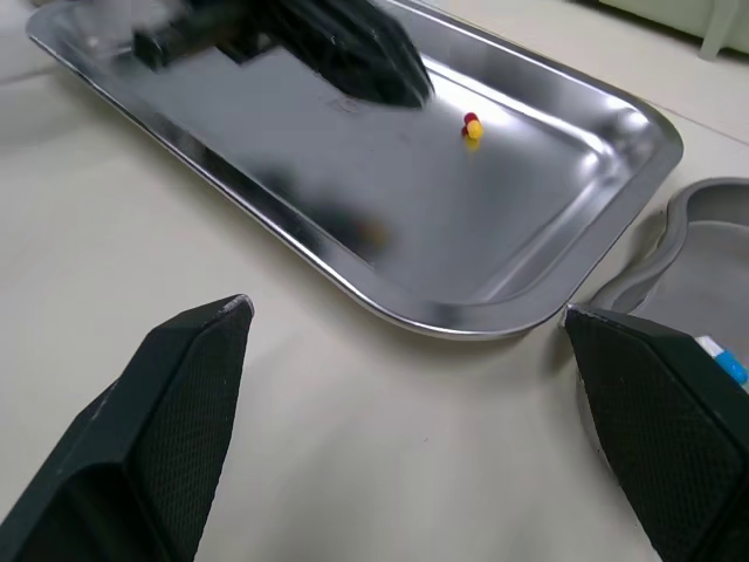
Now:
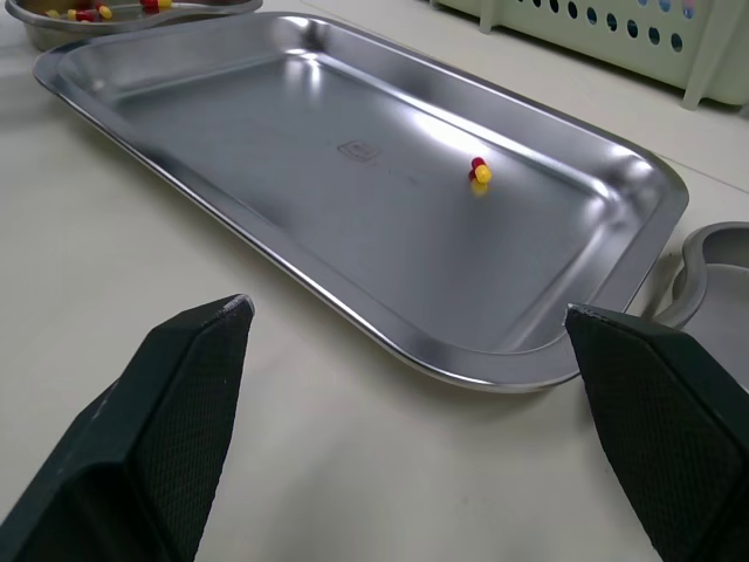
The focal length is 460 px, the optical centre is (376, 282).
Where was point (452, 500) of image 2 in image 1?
[413, 436]
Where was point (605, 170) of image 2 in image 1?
[600, 124]
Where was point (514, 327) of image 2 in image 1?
[491, 279]
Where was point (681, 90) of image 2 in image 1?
[700, 40]
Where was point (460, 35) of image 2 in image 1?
out of view
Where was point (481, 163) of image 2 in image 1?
[474, 118]
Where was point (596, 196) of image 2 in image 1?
[590, 151]
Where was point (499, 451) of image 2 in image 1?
[463, 394]
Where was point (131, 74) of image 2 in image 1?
[125, 30]
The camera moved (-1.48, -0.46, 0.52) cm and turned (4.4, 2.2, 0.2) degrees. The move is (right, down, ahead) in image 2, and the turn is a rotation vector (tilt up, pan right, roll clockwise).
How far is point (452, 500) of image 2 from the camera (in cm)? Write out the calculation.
Same point in image 1: (413, 436)
Lens distortion: small
Without the rotation = (413, 436) rotated by (-4.4, -2.2, -0.2) degrees = (397, 476)
Shift in x = 397 - 452 = -55 px
Pixels from centre = 397 - 376 = 21 px
Depth = (focal length · move right - pixels from centre · move ahead) / shift = (460 · (-1.48) - 21 · 0.52) / (-55) = (-680.8 - 10.92) / (-55) = -691.72 / (-55) = 12.6 cm
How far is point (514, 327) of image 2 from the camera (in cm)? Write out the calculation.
Same point in image 1: (491, 279)
Lens distortion: small
Without the rotation = (491, 279) rotated by (-4.4, -2.2, -0.2) degrees = (473, 314)
Shift in x = 473 - 514 = -41 px
Pixels from centre = 473 - 376 = 97 px
Depth = (focal length · move right - pixels from centre · move ahead) / shift = (460 · (-1.48) - 97 · 0.52) / (-41) = (-680.8 - 50.44) / (-41) = -731.24 / (-41) = 17.8 cm
